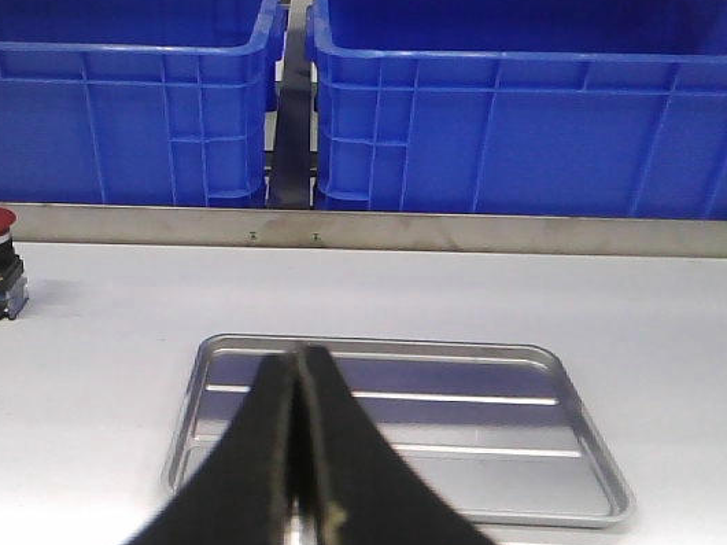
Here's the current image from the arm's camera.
fingertip line-up move for the tray located at column 490, row 423	right: 0.116 m, then down: 0.176 m
remaining fingertip advance to the tray located at column 490, row 423	0.222 m
